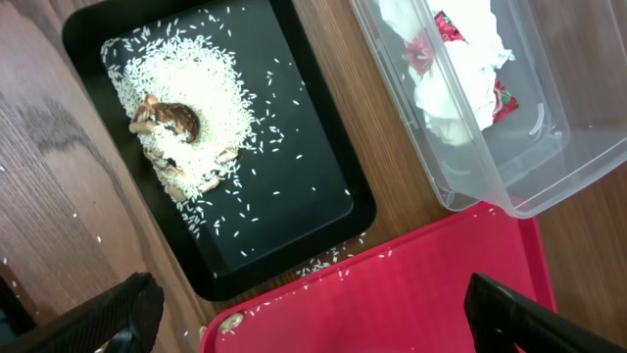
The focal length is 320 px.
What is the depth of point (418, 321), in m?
0.38
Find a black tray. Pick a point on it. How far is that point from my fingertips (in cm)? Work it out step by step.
Where the fingertips would meet: at (310, 289), depth ≈ 9.5 cm
Black tray: at (310, 220), depth ≈ 34.0 cm
Ahead = object depth - fingertip depth = 34.0 - 9.5 = 24.5 cm
Right of the fingertips ≈ -0.3 cm
Down from the fingertips ≈ 1.2 cm
Distance = sqrt(ahead^2 + right^2 + down^2) = sqrt(24.5^2 + (-0.3)^2 + 1.2^2) = 24.5 cm
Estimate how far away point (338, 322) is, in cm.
35.7
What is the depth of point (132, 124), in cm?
29.2
